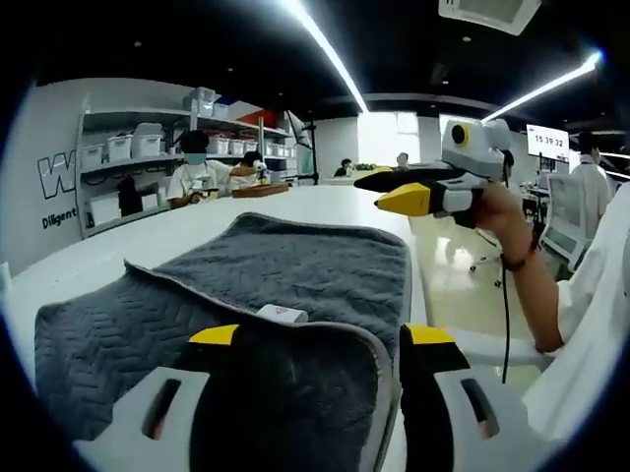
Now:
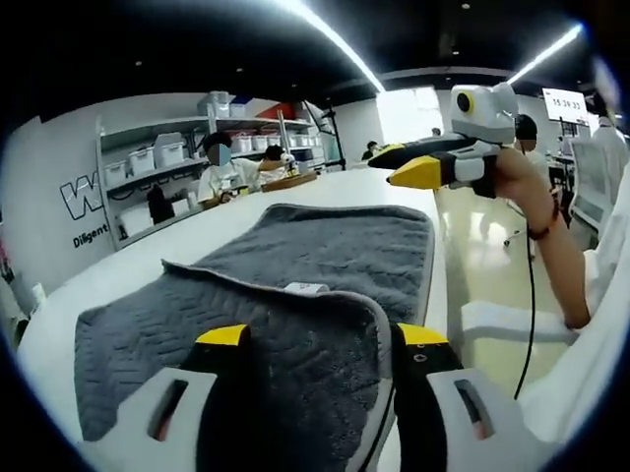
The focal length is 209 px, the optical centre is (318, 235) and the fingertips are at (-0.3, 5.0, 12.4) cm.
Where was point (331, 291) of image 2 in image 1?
[312, 322]
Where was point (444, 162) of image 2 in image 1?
[433, 191]
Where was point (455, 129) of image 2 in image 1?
[444, 158]
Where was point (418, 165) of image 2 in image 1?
[408, 192]
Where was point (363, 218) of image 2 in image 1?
[338, 238]
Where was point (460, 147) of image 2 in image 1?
[449, 178]
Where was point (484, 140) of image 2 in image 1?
[473, 172]
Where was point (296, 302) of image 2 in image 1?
[273, 329]
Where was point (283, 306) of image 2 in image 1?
[257, 331]
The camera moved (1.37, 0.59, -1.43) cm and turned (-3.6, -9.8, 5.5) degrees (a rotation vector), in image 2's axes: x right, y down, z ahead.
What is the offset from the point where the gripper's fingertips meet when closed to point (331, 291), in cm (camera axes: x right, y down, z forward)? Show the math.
Same point in image 1: (312, 322)
Lens distortion: small
Corrected for the turn = (312, 322) rotated by (3.6, 9.8, -5.5) degrees = (355, 306)
Disparity in x = 355 − 331 = 24 px
Pixels from centre = 355 − 318 = 37 px
Depth = (focal length × move right − pixels from centre × move ahead) / disparity = (209 × 1.37 − 37 × (-1.43)) / 24 = (286.33 − (-52.91)) / 24 = 339.24 / 24 = 14.1 cm
Right of the camera = (x − centre x) × depth / focal length = (331 − 318) × 14.1 / 209 = 0.9 cm
Down from the camera = (y − centre y) × depth / focal length = (291 − 235) × 14.1 / 209 = 3.8 cm
From the fingertips = (right, down, depth) − fingertips = (0.9, 3.8, 14.1) − (-0.3, 5.0, 12.4) = (1.2, -1.2, 1.7) cm
Is that point where the fingertips would close? no
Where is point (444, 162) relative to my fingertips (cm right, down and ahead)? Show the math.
Same point in image 1: (433, 191)
Lens distortion: too large to triangulate
Depth ≈ 14.9 cm
Right of the camera ≈ 11.0 cm
Down from the camera ≈ -6.3 cm
From the fingertips = (right, down, depth) − fingertips = (11.0, -6.3, 14.9) − (-0.3, 5.0, 12.4) = (11.3, -11.3, 2.5) cm
Is that point where the fingertips would close? no
